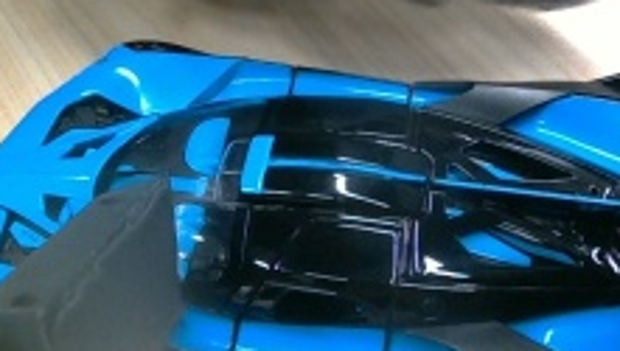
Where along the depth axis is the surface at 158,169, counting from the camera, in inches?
4.6 inches
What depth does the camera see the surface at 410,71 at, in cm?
15.8 centimetres
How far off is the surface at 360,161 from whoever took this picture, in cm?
10.3 centimetres
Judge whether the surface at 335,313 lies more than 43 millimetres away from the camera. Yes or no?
yes
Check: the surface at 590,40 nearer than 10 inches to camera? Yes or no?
yes
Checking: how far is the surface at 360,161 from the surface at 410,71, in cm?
6.3 centimetres
